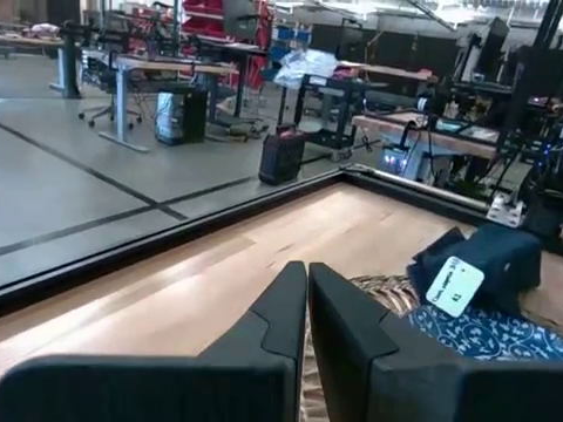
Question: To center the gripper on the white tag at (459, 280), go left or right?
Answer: right

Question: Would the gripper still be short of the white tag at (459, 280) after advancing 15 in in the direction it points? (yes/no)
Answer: No.

